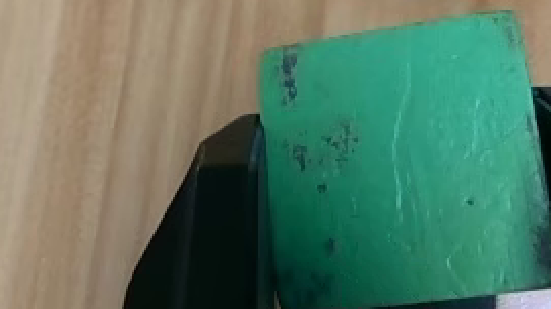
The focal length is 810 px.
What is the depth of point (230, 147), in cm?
11.4
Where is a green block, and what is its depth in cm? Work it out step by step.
Pixel: (403, 147)
Edges: (382, 30), (421, 302)
Size in pixels = √((421 - 382)² + (302 - 30)²) = 275 px
Real size ≈ 4.0 cm
Distance from the camera = focal length × real size / size in pixels = 810 × 4.0 / 275 = 11.8 cm
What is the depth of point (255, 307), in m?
0.087
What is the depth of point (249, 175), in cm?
10.5
